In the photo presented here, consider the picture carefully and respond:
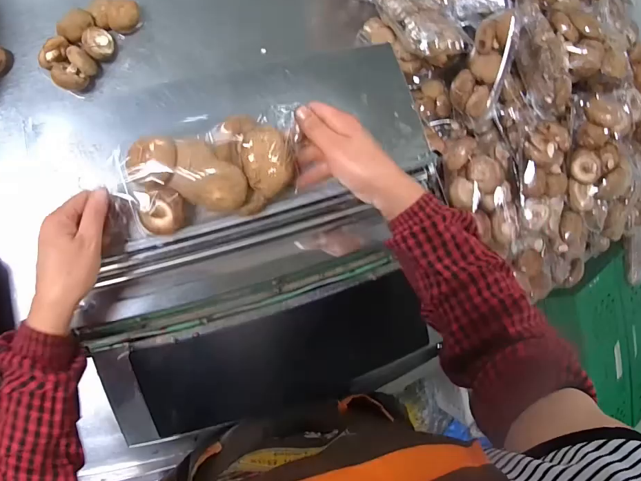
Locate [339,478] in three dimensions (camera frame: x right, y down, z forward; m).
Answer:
(0.018, 0.158, 0.248)

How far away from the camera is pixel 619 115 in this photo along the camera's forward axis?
494 millimetres

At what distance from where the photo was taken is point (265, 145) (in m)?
0.389

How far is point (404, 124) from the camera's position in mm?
531

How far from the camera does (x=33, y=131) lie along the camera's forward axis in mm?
390

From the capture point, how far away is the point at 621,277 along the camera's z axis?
0.951 metres

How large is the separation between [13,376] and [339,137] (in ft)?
1.217

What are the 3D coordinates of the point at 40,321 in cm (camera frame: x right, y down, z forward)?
(-23.4, 8.0, 30.2)

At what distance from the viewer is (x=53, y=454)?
0.289 meters

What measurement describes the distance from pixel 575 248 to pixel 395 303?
34.4cm

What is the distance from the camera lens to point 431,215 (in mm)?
395

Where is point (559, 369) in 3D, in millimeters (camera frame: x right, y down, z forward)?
(201, 116, 303)

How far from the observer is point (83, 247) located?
0.338 m

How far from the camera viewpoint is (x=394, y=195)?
0.416 metres

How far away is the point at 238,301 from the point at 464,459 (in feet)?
1.014

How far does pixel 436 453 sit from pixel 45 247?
362 millimetres

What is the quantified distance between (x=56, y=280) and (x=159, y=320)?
151 mm
